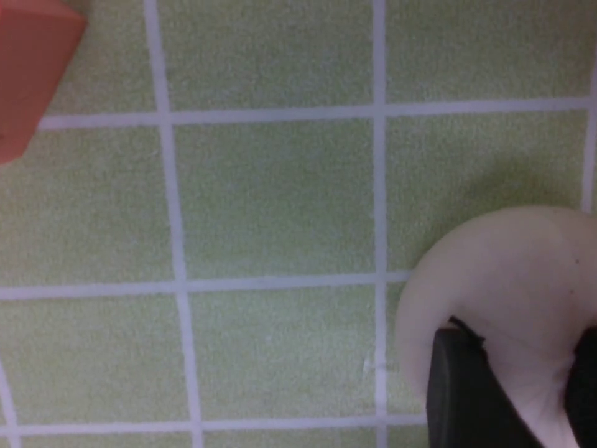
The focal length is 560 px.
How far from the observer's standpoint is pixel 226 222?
133 millimetres

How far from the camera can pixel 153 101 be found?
126 millimetres

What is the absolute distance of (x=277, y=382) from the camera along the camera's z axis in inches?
5.70

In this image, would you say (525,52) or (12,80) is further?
(525,52)

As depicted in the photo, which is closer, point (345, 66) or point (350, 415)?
point (345, 66)

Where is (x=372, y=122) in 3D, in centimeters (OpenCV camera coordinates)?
(1.7, -2.3, 12.7)

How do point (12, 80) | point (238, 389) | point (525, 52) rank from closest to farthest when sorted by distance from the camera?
point (12, 80), point (525, 52), point (238, 389)

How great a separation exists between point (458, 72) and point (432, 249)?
0.04 metres

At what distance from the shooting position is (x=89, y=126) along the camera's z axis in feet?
0.42

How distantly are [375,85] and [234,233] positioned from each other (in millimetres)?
47

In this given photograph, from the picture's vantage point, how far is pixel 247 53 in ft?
0.40

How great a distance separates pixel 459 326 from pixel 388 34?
0.06 metres

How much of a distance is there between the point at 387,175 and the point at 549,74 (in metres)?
0.04

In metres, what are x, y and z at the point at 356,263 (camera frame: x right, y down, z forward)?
(0.014, 0.010, 0.136)

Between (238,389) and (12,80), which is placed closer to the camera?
(12,80)

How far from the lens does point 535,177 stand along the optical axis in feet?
0.43

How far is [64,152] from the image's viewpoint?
5.08 inches

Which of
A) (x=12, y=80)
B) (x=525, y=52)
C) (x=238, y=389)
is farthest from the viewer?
(x=238, y=389)

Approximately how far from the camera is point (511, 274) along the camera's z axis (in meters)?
0.11

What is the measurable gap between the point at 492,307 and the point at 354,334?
0.128 feet

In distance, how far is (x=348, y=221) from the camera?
13.3 centimetres

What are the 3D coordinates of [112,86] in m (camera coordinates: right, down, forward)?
(-0.041, -0.030, 0.125)
